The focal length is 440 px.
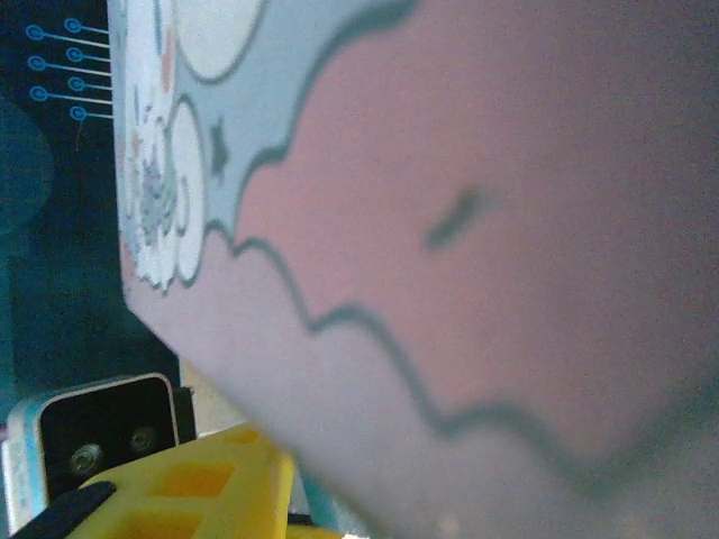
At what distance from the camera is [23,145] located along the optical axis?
524mm

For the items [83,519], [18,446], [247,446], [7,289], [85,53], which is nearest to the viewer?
[83,519]

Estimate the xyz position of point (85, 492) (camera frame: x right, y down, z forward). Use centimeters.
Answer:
(-3.9, 3.1, 6.1)

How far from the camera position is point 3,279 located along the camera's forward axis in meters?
0.508

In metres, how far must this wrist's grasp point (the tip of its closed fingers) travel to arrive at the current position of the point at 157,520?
0.045

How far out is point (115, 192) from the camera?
0.572 metres

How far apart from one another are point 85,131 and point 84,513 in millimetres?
631

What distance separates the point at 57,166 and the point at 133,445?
0.532 meters

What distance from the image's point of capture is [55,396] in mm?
134

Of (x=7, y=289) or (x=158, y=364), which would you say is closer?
(x=7, y=289)

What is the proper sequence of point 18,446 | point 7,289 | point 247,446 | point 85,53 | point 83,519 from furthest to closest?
point 85,53, point 7,289, point 18,446, point 247,446, point 83,519

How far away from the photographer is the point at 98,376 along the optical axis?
0.551 m

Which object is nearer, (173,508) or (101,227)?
(173,508)

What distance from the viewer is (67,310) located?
53.8 centimetres

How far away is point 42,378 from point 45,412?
493mm

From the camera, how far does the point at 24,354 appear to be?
0.514 metres

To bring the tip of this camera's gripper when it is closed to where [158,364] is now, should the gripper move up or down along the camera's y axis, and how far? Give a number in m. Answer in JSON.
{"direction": "down", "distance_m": 0.087}

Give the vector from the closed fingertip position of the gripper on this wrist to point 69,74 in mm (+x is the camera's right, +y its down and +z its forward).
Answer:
(-372, -287, 458)

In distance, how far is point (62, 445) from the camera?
0.131m

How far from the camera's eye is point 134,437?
0.147 m

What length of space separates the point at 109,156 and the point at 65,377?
286mm

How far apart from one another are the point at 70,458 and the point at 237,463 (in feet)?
0.322

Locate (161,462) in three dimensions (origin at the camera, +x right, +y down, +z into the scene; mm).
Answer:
(-32, 30, 71)

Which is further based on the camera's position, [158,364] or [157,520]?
[158,364]

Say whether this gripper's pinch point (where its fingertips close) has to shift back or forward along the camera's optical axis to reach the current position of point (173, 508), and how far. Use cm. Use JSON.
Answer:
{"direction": "back", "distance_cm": 3.4}

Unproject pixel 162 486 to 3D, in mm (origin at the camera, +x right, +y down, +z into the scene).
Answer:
(-30, 33, 67)

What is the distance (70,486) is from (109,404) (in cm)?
2.5
